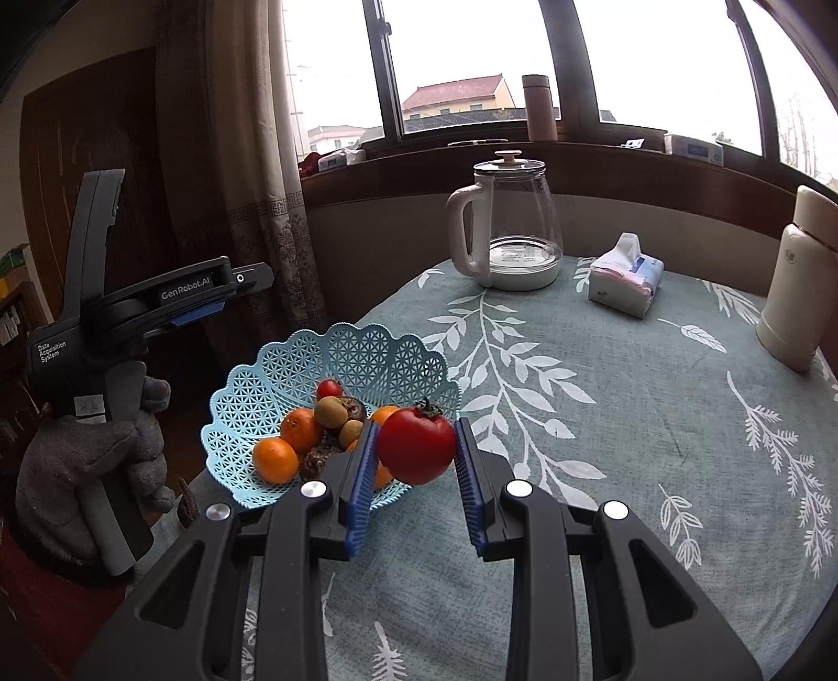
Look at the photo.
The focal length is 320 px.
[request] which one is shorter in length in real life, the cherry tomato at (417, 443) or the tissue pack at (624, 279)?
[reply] The cherry tomato.
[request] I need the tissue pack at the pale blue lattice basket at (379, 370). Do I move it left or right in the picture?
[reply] Left.
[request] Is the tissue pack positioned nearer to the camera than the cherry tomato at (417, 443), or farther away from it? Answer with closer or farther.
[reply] Farther.
